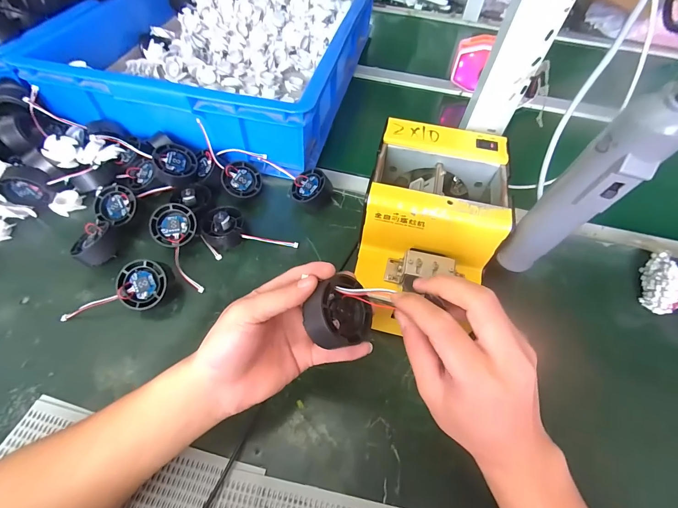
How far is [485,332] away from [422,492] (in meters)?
0.18

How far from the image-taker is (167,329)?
0.37 meters

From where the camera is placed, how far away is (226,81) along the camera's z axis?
2.003 ft

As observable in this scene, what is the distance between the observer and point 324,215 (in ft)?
1.51

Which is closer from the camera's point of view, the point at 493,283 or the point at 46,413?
the point at 46,413

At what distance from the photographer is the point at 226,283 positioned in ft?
1.30

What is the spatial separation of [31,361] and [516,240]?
0.48 meters

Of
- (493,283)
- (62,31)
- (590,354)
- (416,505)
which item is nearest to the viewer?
(416,505)

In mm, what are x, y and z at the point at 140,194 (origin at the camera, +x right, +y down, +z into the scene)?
(-257, -77, 427)

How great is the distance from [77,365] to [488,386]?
0.39 m

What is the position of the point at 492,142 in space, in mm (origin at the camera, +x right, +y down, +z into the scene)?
(152, -110, 327)

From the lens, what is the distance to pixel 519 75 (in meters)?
0.31

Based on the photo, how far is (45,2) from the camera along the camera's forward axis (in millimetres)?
489

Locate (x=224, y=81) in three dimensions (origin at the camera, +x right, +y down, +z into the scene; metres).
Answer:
(-0.212, -0.319, 0.609)

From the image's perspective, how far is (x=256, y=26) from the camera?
0.67 metres

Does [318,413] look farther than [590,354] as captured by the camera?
No

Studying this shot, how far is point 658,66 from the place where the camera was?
847mm

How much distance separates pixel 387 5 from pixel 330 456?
1068mm

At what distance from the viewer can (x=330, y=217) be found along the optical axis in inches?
18.03

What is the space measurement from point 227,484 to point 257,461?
2.8 centimetres

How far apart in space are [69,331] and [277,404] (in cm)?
24.0

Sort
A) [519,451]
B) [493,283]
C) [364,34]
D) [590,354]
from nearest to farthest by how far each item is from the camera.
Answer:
[519,451] < [590,354] < [493,283] < [364,34]

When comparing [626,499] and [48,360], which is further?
[48,360]
